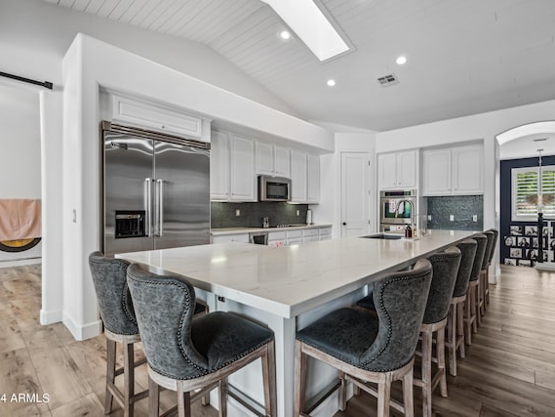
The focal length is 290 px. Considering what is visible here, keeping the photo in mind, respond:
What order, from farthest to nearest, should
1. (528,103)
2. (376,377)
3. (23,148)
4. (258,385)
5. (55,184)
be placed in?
(23,148)
(528,103)
(55,184)
(258,385)
(376,377)

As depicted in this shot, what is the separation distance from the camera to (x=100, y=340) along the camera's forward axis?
2.68m

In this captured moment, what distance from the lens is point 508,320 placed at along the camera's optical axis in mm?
2951

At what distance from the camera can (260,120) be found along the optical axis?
4365mm

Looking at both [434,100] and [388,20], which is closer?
[388,20]

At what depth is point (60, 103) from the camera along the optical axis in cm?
320

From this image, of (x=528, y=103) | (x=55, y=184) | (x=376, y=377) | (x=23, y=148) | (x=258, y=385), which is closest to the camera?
(x=376, y=377)

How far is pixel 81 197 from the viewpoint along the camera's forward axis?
271 centimetres

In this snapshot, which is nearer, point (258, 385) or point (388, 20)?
point (258, 385)

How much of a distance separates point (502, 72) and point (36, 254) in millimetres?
8996

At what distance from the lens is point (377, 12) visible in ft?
10.9

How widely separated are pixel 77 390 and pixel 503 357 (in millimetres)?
3100

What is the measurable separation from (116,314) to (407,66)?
454 centimetres

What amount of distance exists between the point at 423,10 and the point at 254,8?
2010mm

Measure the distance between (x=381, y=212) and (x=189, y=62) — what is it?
4.23 meters

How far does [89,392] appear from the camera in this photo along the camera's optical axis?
75.9 inches

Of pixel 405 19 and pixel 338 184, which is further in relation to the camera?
pixel 338 184

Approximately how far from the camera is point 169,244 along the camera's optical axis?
3.34 meters

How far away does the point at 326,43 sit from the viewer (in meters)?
4.24

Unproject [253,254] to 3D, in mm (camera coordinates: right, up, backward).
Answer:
(-154, -296, -1885)

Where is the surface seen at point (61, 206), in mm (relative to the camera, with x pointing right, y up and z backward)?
(-2272, 21, -3185)

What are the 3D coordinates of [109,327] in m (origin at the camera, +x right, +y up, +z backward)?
(-0.85, -0.61, -1.52)

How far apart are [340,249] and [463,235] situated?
2.02m
